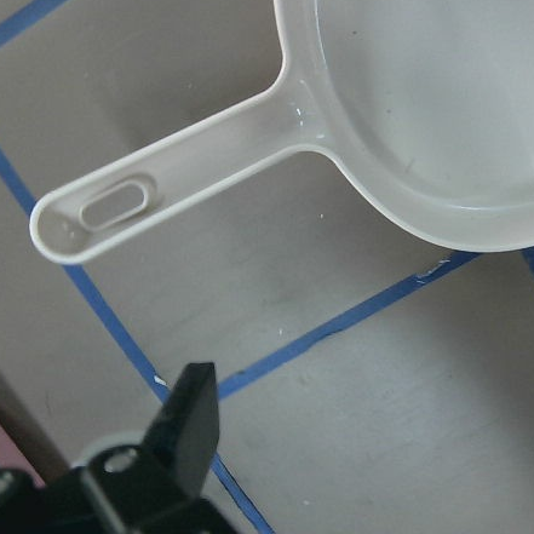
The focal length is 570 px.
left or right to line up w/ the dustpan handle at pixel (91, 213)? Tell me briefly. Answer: From what I can see, left.
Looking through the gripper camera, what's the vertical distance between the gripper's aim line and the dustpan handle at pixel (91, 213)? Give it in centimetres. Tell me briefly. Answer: Target offset 2.9 cm up.
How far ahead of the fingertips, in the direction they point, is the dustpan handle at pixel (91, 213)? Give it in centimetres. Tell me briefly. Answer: 11.2 cm from the fingertips.
